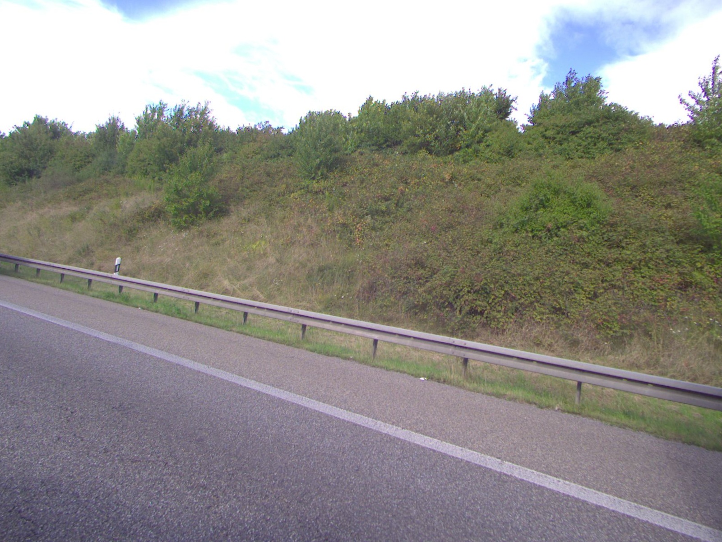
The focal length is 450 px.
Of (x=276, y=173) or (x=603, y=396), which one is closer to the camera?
(x=603, y=396)

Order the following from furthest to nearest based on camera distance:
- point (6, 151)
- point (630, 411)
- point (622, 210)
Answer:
point (6, 151)
point (622, 210)
point (630, 411)

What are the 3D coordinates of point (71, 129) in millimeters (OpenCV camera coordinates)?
(-37321, -17461, 58960)

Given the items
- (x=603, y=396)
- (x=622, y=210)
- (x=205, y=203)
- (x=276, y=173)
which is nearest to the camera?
(x=603, y=396)

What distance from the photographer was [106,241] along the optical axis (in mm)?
25818

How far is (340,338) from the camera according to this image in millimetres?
12705

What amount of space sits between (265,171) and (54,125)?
145ft

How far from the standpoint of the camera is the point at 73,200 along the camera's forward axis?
36328 mm

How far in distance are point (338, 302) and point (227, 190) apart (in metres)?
16.8

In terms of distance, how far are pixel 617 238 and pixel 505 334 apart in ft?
13.9

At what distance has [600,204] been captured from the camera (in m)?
12.9

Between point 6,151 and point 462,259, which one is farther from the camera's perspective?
point 6,151

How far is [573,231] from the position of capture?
12.8 m

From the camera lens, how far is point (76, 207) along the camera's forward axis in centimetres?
3488

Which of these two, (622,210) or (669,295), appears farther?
(622,210)

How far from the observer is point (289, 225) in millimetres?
21751

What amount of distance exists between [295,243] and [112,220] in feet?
50.0

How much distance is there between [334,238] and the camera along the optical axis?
19551 millimetres

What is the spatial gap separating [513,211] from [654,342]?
18.5 ft

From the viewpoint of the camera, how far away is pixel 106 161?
143 feet

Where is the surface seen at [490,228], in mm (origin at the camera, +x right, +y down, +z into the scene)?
(4340, -1352, 14807)

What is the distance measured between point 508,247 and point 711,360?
17.8 ft

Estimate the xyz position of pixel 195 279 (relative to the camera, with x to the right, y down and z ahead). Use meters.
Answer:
(-6.80, 0.34, 18.43)
